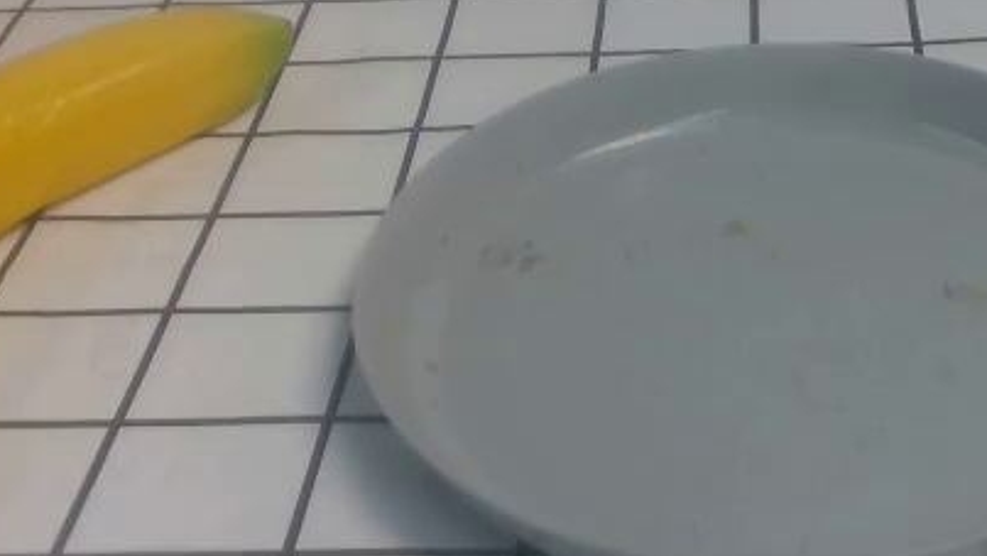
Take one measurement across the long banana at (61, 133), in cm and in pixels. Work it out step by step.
Actual span ≈ 3.6 cm
Edges: (16, 61), (92, 182)
Apparent span = √((92 - 16)² + (182 - 61)²) = 143 px
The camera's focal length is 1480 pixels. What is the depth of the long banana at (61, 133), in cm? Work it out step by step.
Depth = focal length · actual span / apparent span = 1480 · 3.6 / 143 = 37.3 cm
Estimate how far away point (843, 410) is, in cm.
32.1
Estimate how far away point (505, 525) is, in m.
0.286
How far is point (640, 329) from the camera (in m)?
0.345
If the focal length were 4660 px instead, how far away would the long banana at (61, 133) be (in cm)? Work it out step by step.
Depth = focal length · actual span / apparent span = 4660 · 3.6 / 143 = 117.3 cm
